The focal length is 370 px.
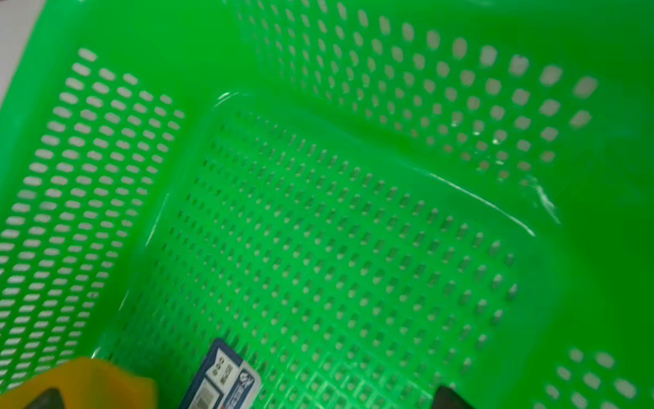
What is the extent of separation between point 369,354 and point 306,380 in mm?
35

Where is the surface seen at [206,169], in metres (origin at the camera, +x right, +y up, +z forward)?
(-0.077, 0.020, 0.219)

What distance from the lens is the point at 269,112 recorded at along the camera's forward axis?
210mm

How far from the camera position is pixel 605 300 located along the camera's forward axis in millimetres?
156

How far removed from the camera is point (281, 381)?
7.57 inches

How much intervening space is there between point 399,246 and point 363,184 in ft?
0.106

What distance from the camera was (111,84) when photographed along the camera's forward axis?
16.8 centimetres

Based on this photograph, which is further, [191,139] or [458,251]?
[191,139]

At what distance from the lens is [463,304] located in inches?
6.87

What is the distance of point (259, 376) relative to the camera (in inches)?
7.67

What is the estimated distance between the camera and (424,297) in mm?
180

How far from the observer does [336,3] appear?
120 mm

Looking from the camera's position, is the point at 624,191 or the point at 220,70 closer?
the point at 624,191

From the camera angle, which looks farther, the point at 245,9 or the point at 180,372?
the point at 180,372

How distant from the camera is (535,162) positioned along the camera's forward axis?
0.472 feet

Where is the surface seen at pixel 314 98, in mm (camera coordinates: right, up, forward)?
(-8, 51, 189)

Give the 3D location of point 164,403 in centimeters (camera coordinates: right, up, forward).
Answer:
(-9.9, -11.3, 20.8)

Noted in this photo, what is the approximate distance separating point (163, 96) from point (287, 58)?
0.078 meters

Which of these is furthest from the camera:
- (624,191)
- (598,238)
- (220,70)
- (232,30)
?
(220,70)

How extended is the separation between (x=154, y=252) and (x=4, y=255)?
3.30 inches

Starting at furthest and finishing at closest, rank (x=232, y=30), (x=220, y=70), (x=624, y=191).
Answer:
(x=220, y=70), (x=232, y=30), (x=624, y=191)

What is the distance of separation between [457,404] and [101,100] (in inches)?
7.36

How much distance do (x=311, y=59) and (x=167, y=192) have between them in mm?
126
